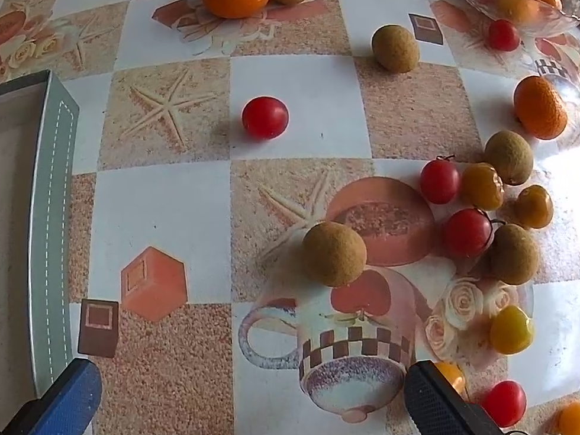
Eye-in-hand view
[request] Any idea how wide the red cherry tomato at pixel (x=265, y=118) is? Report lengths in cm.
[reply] 2.0cm
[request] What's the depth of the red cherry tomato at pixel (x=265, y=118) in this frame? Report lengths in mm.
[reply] 149mm
